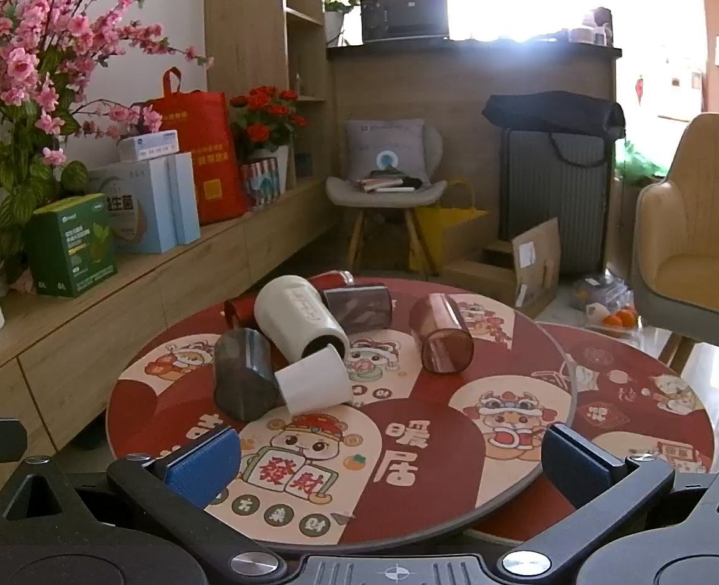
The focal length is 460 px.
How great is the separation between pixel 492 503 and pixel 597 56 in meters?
1.98

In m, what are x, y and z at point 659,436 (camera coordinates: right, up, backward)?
(0.358, -0.170, -0.449)

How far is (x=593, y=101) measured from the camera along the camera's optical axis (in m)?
1.62

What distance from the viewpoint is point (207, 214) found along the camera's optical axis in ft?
4.32

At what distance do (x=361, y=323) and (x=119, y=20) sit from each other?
980 mm

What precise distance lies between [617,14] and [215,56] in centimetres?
310.6

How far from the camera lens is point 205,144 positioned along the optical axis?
1.26 m

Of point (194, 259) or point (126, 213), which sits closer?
point (126, 213)

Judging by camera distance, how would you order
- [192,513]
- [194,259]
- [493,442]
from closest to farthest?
1. [192,513]
2. [493,442]
3. [194,259]

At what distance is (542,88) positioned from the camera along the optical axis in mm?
1762

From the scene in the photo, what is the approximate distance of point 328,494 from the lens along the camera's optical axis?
359mm

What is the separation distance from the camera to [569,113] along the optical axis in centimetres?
160.7

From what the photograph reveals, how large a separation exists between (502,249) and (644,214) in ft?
3.41

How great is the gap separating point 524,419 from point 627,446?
147 millimetres

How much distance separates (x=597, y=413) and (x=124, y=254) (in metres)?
1.12

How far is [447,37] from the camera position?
6.008ft

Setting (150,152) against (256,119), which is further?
(256,119)

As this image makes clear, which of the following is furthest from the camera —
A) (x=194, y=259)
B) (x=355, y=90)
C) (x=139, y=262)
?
(x=355, y=90)

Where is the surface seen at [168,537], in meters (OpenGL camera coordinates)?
(-0.032, -0.039, -0.062)

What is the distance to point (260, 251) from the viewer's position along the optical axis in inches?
60.82

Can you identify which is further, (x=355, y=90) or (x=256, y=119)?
(x=355, y=90)

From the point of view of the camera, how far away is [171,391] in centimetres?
51.8

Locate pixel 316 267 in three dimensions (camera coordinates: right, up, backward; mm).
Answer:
(-208, 120, -2206)
